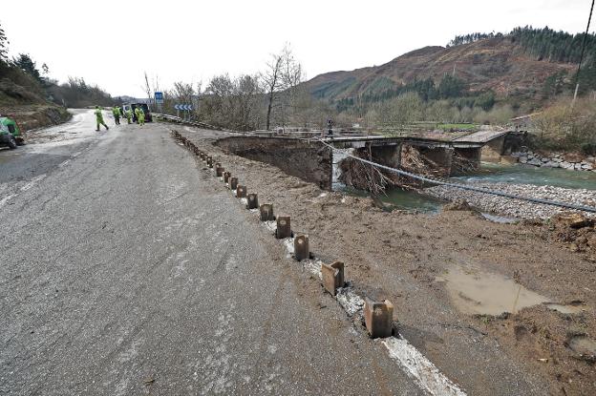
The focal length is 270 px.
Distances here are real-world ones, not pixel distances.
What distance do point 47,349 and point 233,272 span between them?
171 cm

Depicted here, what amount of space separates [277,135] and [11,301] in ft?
66.7

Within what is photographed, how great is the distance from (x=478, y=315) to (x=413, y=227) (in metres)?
2.45

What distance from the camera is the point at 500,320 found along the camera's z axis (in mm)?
2705

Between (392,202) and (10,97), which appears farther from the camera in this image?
(10,97)

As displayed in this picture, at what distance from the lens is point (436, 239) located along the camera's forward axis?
15.3 ft

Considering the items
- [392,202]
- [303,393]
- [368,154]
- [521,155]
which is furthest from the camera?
[521,155]

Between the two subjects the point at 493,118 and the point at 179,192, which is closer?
the point at 179,192

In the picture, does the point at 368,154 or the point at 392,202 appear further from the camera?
the point at 368,154

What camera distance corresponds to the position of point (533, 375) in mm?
2023

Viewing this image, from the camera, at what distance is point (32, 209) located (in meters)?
5.35

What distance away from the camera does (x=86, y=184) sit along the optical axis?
6918 mm

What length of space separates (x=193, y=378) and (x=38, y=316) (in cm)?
187

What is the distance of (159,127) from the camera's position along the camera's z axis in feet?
76.1

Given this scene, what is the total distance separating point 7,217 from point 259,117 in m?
32.3

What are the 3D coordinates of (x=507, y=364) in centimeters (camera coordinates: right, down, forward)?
(161, 129, 211)

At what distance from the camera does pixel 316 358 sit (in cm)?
213

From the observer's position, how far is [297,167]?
20.7 meters

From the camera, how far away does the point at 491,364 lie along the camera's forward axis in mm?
2100

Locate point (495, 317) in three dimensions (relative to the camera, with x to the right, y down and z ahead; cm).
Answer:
(200, 121, 278)

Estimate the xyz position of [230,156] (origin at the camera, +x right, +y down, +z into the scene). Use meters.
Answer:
(-2.99, -1.82, 12.19)

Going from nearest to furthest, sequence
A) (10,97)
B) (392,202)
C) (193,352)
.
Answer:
(193,352) → (392,202) → (10,97)

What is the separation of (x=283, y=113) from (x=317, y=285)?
125 feet
